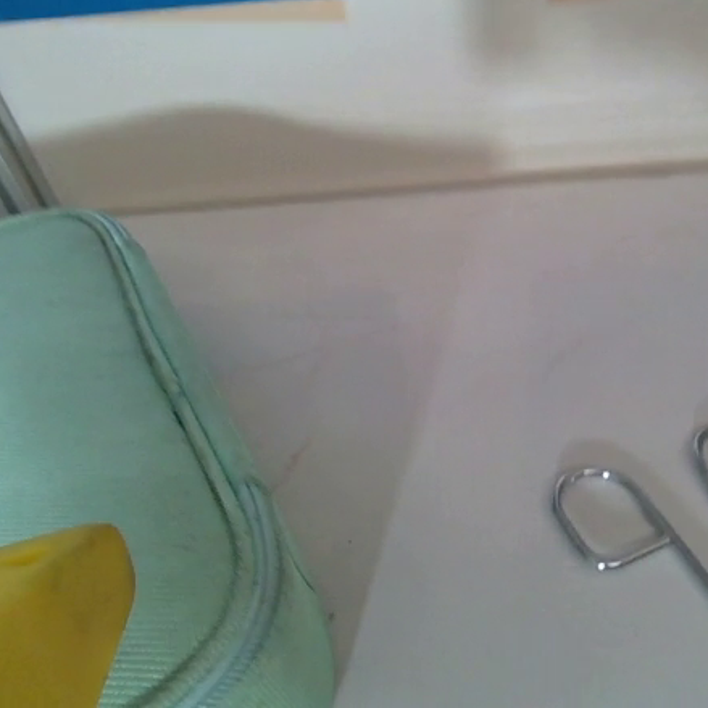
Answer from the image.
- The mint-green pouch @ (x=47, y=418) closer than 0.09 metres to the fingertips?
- Nope
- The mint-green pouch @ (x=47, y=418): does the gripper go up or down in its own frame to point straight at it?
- Down
